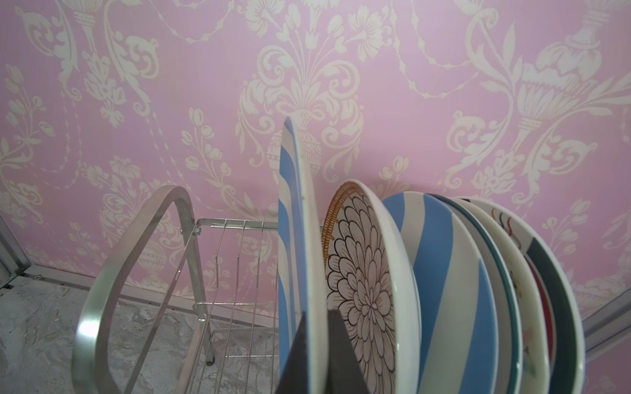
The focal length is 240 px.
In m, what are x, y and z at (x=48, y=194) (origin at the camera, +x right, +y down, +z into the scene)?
(-0.504, -0.006, 0.466)

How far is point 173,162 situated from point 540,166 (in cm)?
53.1

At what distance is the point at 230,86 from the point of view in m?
0.312

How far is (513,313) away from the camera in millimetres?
144

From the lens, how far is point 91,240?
525mm

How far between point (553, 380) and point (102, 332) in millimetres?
270

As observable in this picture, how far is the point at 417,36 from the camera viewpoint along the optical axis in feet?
0.838

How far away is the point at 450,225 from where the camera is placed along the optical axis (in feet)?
0.551

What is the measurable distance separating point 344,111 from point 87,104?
0.374 metres

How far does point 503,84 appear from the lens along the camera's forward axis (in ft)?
0.881

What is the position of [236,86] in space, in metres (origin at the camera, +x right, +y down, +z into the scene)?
(-0.103, -0.135, 0.311)

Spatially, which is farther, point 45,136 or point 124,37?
point 45,136

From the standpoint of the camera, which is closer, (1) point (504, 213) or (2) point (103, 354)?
(2) point (103, 354)

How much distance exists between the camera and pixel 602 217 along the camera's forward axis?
0.343 metres

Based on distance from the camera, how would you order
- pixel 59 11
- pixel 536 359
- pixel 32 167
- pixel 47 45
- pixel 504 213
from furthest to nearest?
pixel 32 167 → pixel 47 45 → pixel 59 11 → pixel 504 213 → pixel 536 359

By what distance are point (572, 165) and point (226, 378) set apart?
2.095ft

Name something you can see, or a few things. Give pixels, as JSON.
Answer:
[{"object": "blue-white striped plate", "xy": [297, 237]}]

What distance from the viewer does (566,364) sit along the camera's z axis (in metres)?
0.146
